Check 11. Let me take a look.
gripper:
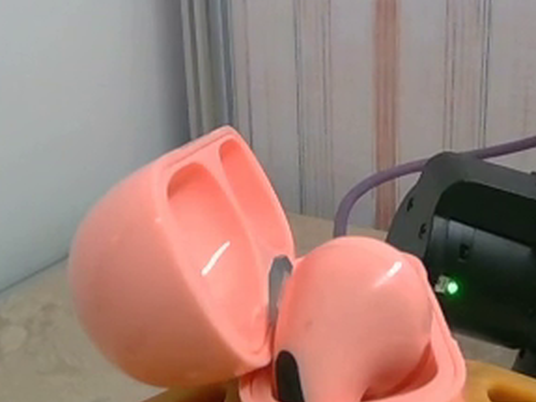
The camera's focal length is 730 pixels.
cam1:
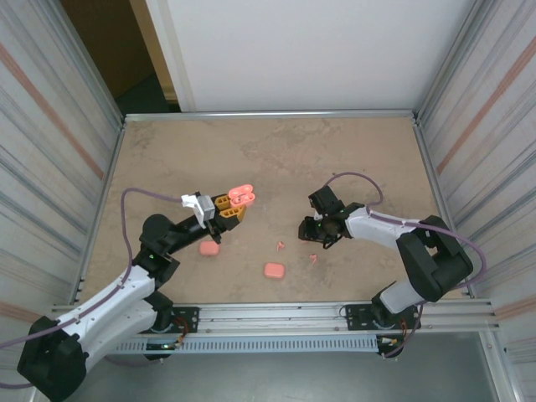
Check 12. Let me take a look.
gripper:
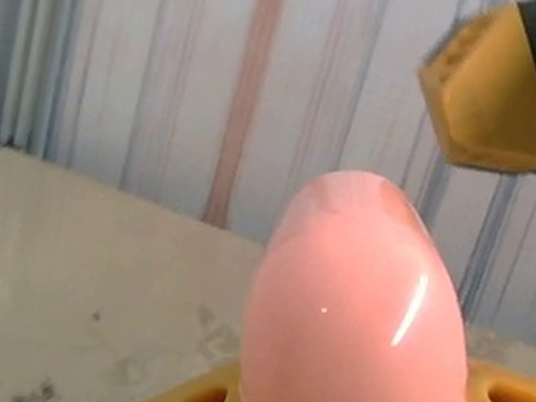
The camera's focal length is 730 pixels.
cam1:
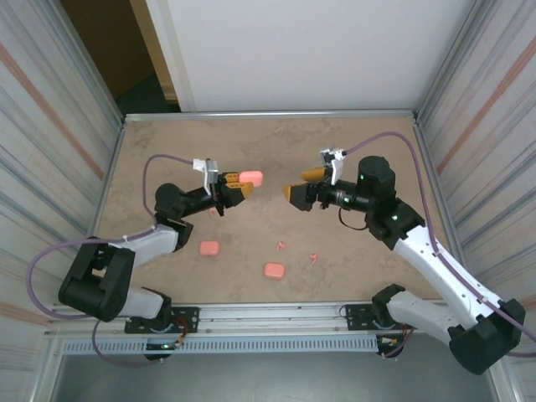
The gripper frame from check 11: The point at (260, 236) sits 3.6 in from the camera.
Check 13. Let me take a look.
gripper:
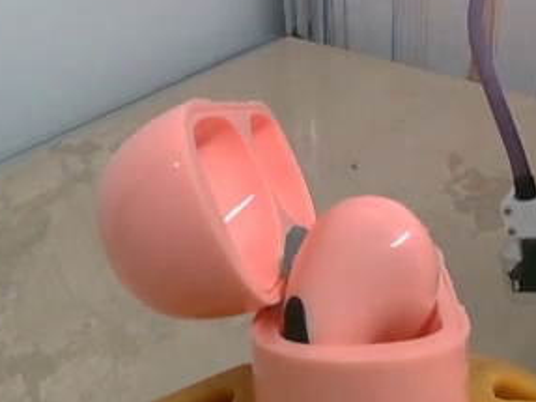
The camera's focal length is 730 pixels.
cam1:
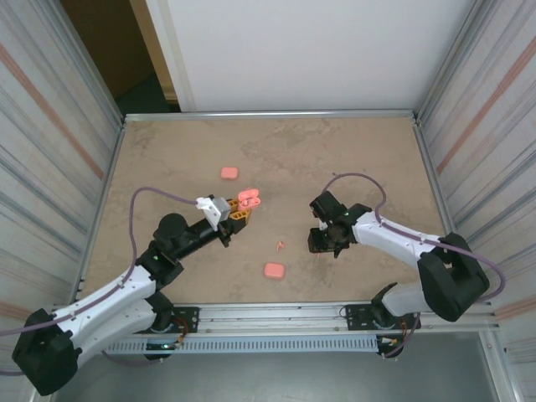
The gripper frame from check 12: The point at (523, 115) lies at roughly 9.1 in from the camera.
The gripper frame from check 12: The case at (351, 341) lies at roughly 2.4 in from the camera.
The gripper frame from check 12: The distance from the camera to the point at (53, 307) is 23.0 in.
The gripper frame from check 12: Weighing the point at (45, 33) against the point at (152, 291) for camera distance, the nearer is the point at (152, 291).
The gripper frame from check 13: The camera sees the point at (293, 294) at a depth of 2.8 in.
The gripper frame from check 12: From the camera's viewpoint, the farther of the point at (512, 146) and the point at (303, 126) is the point at (303, 126).
